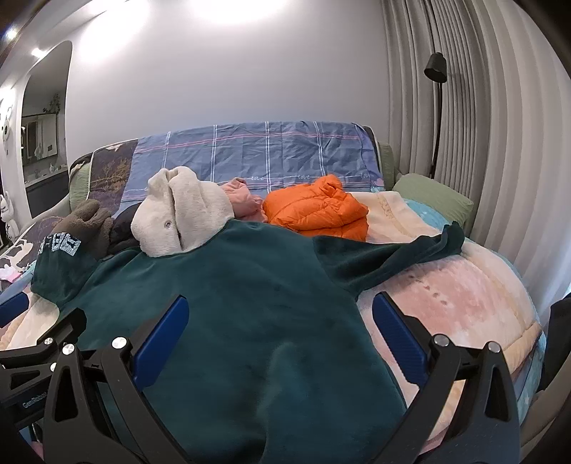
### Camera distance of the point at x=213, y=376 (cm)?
~21.5 centimetres.

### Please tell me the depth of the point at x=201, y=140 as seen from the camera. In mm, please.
~1165 millimetres.

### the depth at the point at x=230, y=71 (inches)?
~45.6 inches.

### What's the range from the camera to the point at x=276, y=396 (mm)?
~184 millimetres.

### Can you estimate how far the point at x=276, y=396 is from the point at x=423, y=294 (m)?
~0.278 metres.

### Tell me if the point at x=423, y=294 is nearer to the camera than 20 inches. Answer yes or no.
Yes.

